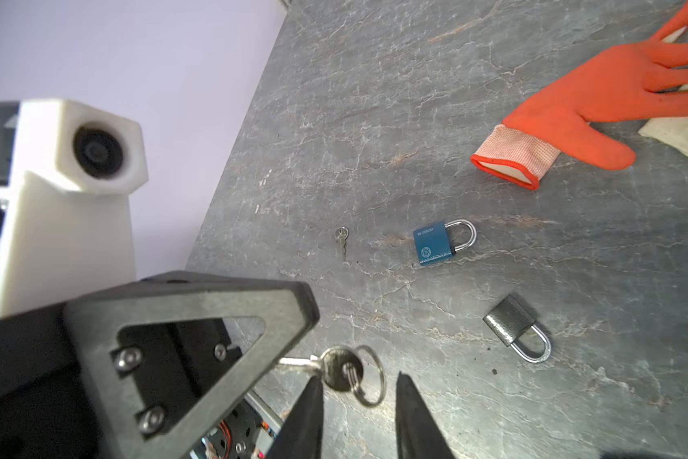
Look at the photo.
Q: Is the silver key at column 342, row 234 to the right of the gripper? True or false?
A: False.
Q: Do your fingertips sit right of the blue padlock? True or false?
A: False.
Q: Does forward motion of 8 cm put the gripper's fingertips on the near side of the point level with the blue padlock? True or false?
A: True.
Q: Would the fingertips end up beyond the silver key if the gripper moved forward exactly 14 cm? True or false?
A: False.
